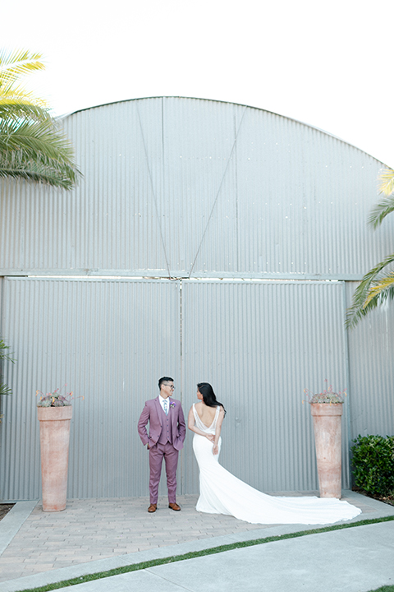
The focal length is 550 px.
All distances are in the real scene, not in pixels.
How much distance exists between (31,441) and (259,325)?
4.29 m

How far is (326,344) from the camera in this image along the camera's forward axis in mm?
9906

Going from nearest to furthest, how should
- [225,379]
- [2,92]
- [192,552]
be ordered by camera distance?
[192,552] < [2,92] < [225,379]

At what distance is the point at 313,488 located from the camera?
30.9ft

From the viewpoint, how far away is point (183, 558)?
217 inches

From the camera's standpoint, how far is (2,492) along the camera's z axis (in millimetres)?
8711

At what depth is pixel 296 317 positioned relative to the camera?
989 centimetres

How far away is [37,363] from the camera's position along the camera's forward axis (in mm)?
9031

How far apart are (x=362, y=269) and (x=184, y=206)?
3547 millimetres

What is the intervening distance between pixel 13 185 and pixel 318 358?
241 inches

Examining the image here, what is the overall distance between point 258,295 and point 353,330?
191cm

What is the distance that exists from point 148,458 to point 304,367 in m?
3.14

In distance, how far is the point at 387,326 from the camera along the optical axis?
10203 mm

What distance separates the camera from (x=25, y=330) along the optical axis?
9078 mm

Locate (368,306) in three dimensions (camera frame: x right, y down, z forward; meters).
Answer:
(3.03, 0.18, 9.67)

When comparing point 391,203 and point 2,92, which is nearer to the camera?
point 2,92

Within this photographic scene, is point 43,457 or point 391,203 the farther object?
point 391,203

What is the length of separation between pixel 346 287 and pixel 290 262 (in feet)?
3.88

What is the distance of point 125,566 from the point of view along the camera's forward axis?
5.29 m

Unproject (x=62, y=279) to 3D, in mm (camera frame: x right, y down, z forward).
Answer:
(-2267, -284, 9273)

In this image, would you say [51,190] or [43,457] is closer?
[43,457]

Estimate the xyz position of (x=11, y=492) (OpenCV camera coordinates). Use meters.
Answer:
(-2.96, 3.11, 8.73)

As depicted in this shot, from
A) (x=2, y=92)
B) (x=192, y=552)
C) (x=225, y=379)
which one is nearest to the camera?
(x=192, y=552)
